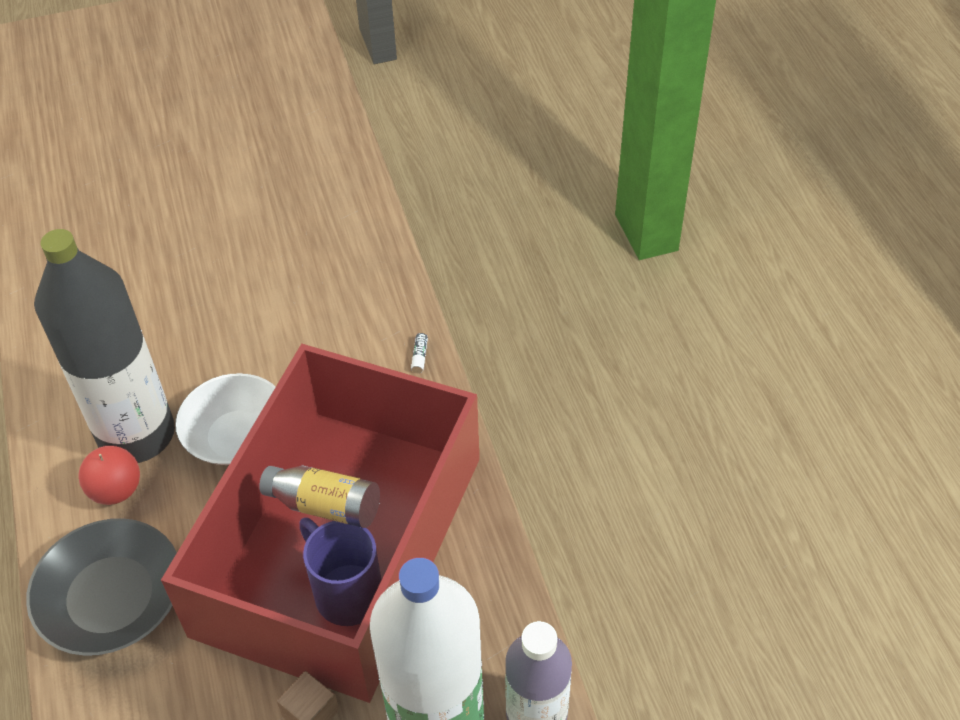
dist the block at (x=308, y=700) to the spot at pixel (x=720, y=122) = 2.0 meters.
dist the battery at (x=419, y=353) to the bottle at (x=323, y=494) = 0.3 meters.
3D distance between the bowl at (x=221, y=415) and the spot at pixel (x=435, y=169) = 1.4 meters.
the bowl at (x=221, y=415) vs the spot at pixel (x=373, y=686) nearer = The spot at pixel (x=373, y=686).
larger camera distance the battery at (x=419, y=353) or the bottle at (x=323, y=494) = The battery.
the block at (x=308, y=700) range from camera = 1.2 meters.
